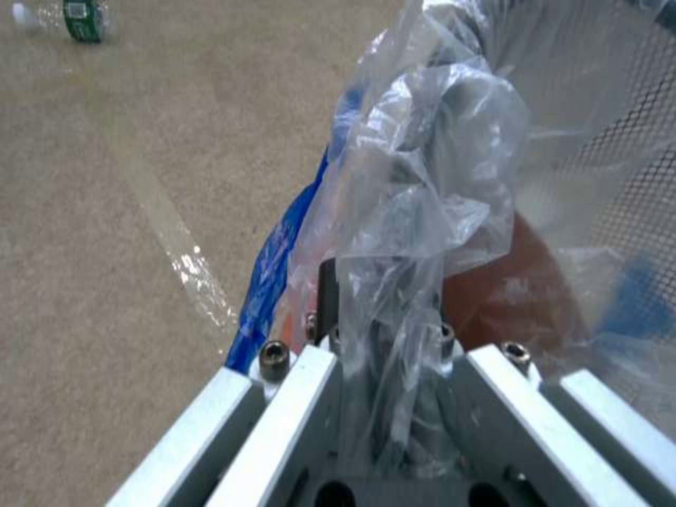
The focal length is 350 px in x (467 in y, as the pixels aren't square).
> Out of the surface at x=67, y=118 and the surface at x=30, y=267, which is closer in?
The surface at x=30, y=267.
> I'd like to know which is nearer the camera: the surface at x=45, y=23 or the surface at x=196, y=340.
The surface at x=196, y=340.
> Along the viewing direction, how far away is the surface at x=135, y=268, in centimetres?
Approximately 48.5 cm.
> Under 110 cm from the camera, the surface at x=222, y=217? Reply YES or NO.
YES.
